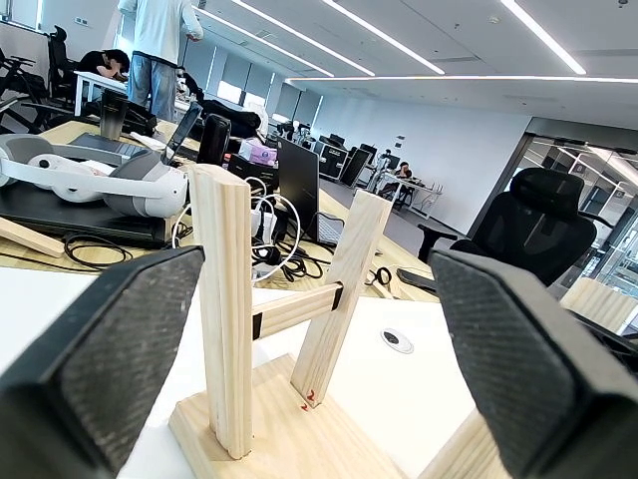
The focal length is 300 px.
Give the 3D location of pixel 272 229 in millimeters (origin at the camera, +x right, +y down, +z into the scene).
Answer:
(-94, -38, 638)

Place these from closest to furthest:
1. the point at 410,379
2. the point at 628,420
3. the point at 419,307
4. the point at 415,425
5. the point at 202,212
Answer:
1. the point at 628,420
2. the point at 202,212
3. the point at 415,425
4. the point at 410,379
5. the point at 419,307

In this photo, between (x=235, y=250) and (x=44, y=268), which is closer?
(x=235, y=250)

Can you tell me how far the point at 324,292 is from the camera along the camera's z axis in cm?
23.8

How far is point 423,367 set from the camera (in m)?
0.475

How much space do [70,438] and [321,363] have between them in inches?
9.82

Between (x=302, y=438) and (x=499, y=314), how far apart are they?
0.249 meters

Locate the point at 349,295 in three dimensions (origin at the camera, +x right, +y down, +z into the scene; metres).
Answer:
(0.025, 0.039, 0.238)

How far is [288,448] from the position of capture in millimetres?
245

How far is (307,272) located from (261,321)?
1.486 ft

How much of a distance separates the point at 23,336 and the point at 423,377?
1.580 ft

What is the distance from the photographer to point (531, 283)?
65 millimetres

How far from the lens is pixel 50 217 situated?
0.450 metres

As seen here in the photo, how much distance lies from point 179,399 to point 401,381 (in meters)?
0.288

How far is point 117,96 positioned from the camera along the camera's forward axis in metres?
1.060

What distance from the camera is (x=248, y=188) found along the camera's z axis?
0.455ft

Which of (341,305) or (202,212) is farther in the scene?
(341,305)

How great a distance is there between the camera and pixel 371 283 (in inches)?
27.94

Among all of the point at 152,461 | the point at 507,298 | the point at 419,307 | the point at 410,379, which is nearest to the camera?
the point at 507,298

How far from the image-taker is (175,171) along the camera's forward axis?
22.82 inches

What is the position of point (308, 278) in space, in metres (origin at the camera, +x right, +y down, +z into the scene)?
(-0.018, 0.067, 0.630)

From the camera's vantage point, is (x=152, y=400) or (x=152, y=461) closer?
(x=152, y=400)

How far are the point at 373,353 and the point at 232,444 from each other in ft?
0.933
